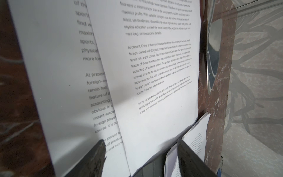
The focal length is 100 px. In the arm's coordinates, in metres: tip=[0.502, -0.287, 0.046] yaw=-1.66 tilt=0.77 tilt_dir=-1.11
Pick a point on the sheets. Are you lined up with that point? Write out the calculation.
Sheets: at (152, 76)
Spot straight below the gripper: (124, 132)
Offset right in the image ≈ 0.045 m
Offset up in the image ≈ 0.061 m
Image right, in the arm's axes = (cos(yaw), sin(yaw)) = (cos(-1.66), sin(-1.66)) = (-0.089, -0.996)
Image up, in the arm's axes = (-sin(yaw), cos(yaw)) = (0.996, -0.089)
Move = offset right × image right + offset up × image up = 0.045 × (-0.089, -0.996) + 0.061 × (0.996, -0.089) = (0.057, -0.050) m
Target = tip + move = (0.502, -0.287) + (0.057, -0.050) = (0.559, -0.337) m
Length of the move = √(0.057² + (-0.050)²) = 0.076 m
Lined up (within 0.02 m)? 0.076 ≥ 0.02, so no
